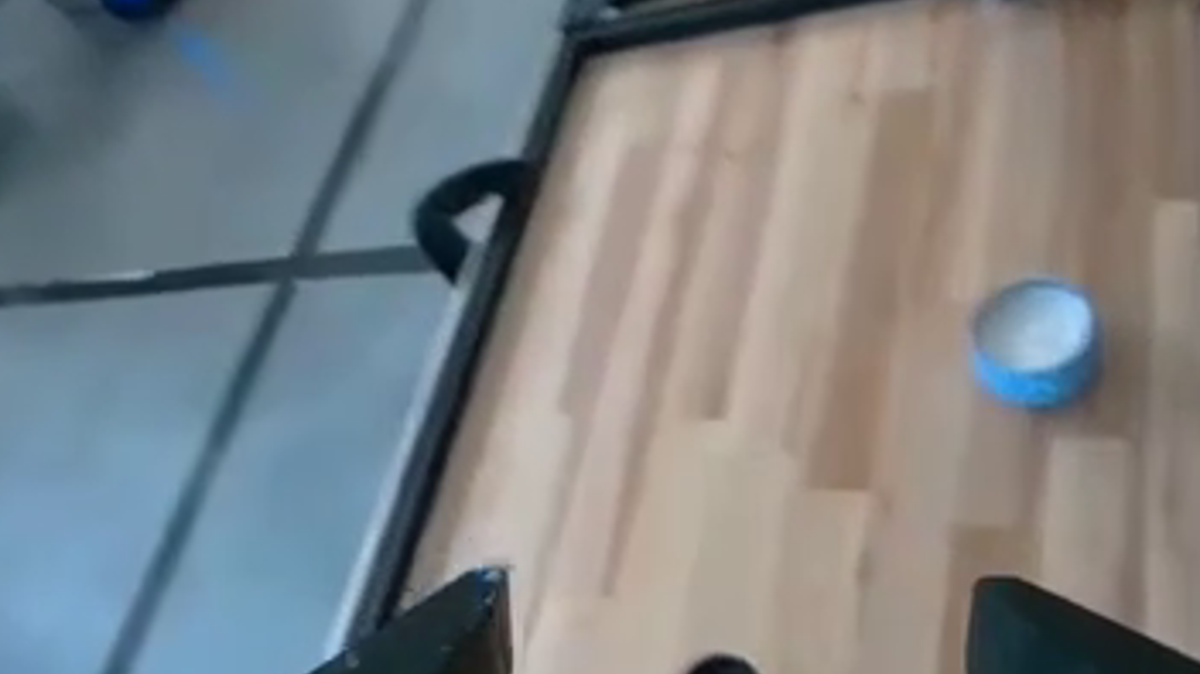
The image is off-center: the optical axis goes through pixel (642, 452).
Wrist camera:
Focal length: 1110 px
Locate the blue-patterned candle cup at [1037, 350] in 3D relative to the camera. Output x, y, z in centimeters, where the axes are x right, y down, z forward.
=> (19.8, -5.0, 54.8)
